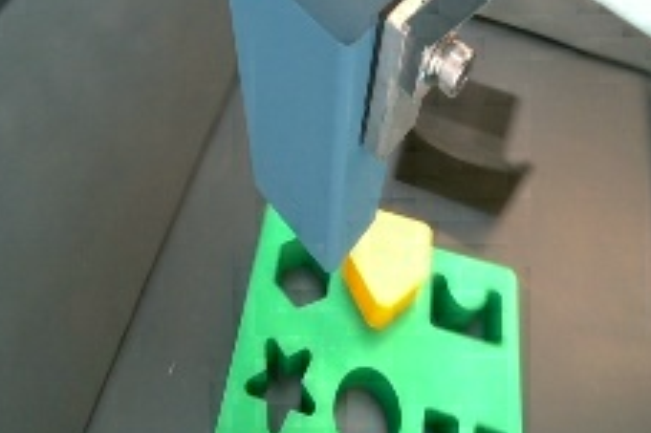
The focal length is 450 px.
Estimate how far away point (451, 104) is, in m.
0.52
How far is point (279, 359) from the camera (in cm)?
39.1
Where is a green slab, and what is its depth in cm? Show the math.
Position in the image: (457, 374)
Edges: (235, 362), (518, 370)
Size in pixels = √((518 - 235)² + (370 - 362)²) = 283 px
Physical size ≈ 23.1 cm
Distance = focal length · physical size / size in pixels = 450 · 23.1 / 283 = 36.7 cm
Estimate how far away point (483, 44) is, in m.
0.59
